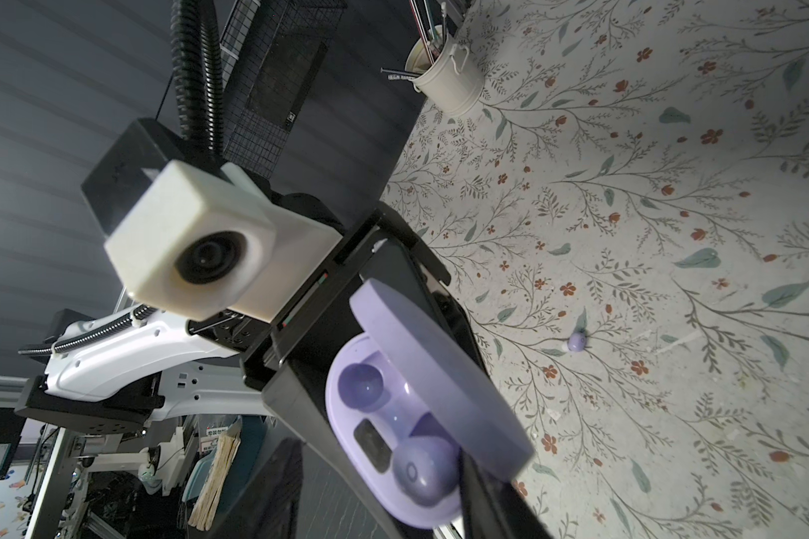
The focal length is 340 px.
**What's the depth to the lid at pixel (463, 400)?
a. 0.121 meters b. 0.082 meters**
b

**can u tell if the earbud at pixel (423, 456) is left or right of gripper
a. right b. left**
a

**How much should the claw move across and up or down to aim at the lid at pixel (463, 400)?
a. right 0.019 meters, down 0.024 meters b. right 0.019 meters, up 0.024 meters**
b

